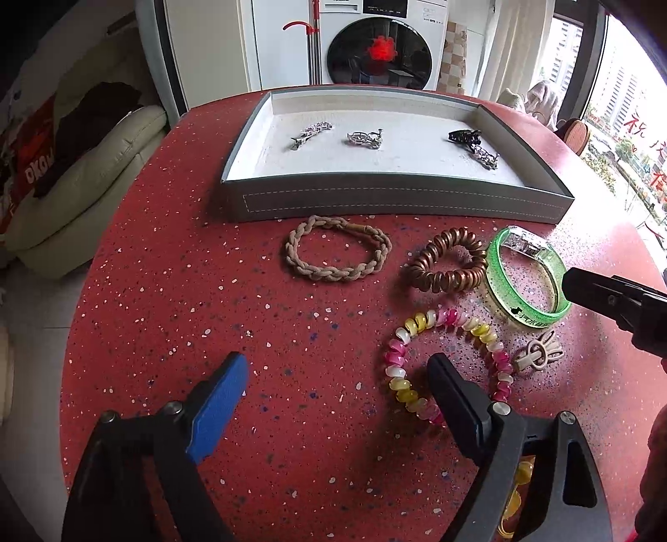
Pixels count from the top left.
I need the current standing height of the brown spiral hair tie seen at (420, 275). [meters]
0.023 meters

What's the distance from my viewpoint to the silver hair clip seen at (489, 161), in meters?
0.206 meters

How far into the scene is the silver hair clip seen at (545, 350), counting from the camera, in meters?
0.113 meters

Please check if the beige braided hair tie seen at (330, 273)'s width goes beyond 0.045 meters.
yes

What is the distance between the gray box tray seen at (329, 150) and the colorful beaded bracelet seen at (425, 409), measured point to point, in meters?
0.217 meters

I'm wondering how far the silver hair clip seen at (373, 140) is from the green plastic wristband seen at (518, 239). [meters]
0.154 meters

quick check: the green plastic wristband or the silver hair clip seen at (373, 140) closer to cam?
the green plastic wristband

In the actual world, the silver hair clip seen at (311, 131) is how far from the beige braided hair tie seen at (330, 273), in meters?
0.177 meters

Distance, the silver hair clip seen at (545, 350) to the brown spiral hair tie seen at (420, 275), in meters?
0.095 meters

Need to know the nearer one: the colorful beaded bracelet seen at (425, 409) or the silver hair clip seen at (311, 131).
the colorful beaded bracelet

